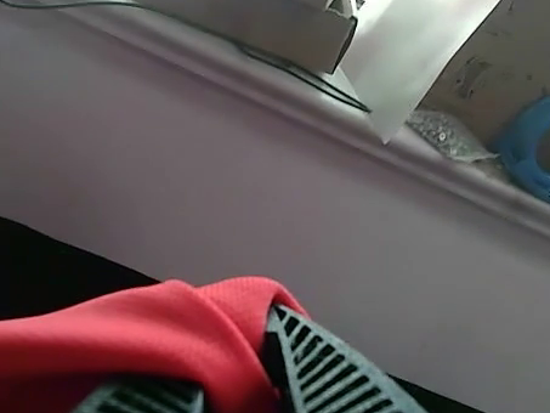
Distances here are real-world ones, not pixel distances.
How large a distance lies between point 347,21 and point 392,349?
35.5 cm

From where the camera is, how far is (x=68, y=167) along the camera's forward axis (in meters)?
0.558

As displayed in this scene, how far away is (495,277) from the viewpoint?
1.848ft

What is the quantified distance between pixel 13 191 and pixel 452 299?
1.551 feet

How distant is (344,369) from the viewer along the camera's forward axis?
0.101 meters

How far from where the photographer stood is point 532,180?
0.527 meters

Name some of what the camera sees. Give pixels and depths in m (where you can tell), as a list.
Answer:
- ledge (259,68): 0.503 m
- red shirt (75,335)

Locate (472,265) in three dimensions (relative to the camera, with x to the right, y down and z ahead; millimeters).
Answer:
(200, 60, 559)

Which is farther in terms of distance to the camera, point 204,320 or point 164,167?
point 164,167

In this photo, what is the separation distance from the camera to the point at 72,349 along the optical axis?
0.342 feet

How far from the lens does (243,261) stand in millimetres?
589

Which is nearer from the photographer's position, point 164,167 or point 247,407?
point 247,407

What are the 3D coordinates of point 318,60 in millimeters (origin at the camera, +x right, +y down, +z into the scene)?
(43, -143, 544)

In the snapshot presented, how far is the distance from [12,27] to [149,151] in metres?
0.160

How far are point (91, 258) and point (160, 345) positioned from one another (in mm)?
531

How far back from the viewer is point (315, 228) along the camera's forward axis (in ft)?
1.838

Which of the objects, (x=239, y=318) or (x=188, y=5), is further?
(x=188, y=5)

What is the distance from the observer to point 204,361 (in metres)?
0.104
